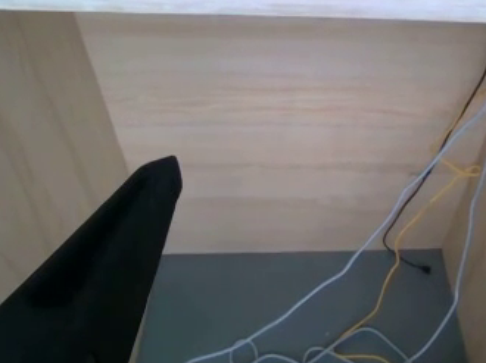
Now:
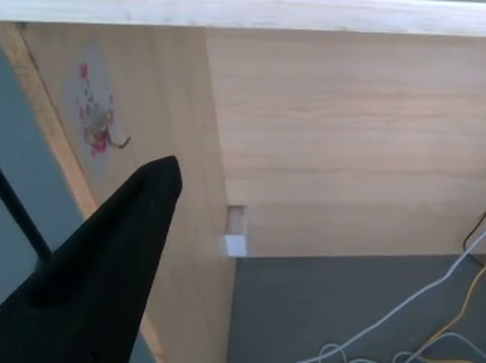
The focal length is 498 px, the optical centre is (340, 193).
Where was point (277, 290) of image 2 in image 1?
[196, 285]
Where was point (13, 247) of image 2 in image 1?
out of view
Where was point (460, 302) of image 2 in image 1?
[378, 297]
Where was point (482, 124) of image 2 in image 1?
[376, 117]
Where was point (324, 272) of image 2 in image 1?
[245, 268]
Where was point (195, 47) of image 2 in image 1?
[51, 41]
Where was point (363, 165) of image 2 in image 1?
[265, 159]
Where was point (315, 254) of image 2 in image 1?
[238, 250]
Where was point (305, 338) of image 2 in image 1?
[218, 333]
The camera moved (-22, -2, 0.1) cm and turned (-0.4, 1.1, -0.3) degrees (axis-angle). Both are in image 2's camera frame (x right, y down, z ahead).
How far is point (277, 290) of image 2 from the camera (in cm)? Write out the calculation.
Match in image 1: (196, 285)
Lens distortion: small
Corrected for the turn = (196, 285) rotated by (0.4, -1.1, 0.3) degrees = (185, 281)
Shift in x = 185 - 277 = -92 px
Pixels from centre = 185 - 340 = -155 px
Depth = (focal length * move right - pixels from centre * move ahead) / shift = (498 * (-22) - (-155) * 0.1) / (-92) = (-10956 - (-15.5)) / (-92) = -10940.5 / (-92) = 118.9 cm
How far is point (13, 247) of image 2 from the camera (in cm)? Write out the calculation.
Match in image 1: out of view, so can't triangulate
Depth by eye ~ 123.6 cm
